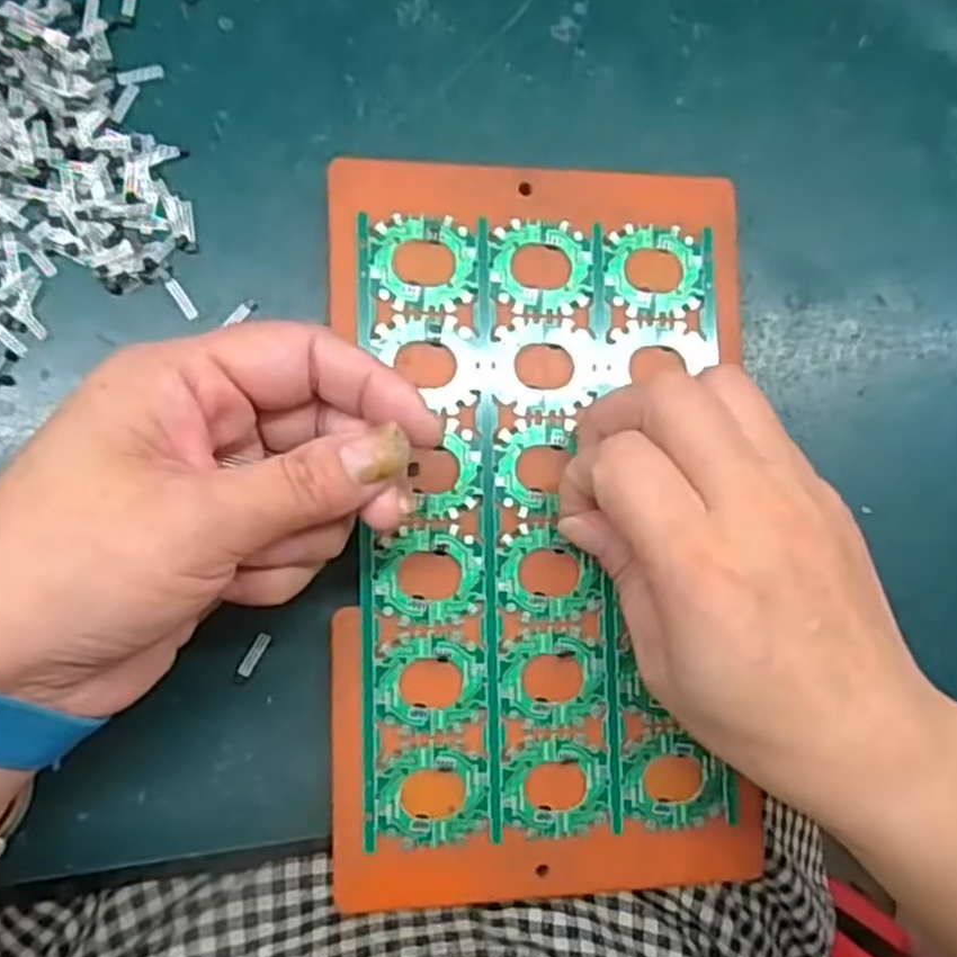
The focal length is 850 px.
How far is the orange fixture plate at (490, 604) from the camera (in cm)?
28.3
